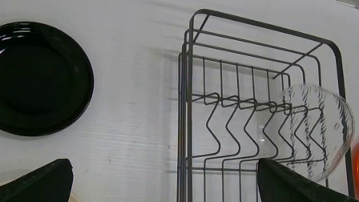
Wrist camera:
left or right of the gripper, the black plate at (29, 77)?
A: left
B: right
A: left
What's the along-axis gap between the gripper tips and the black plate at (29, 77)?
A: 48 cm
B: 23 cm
B: 23 cm
